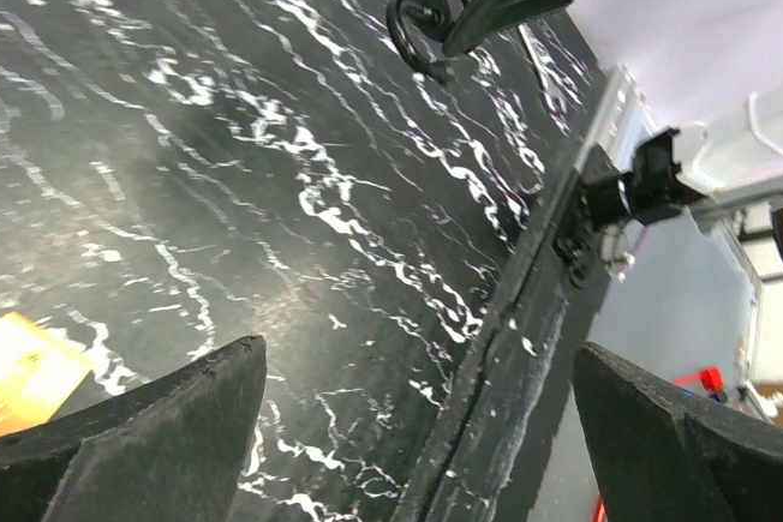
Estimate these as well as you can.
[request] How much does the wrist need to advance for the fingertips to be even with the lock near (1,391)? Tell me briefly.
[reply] Roughly 4.6 cm.
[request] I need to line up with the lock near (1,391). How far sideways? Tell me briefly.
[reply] 21.6 cm left, roughly.
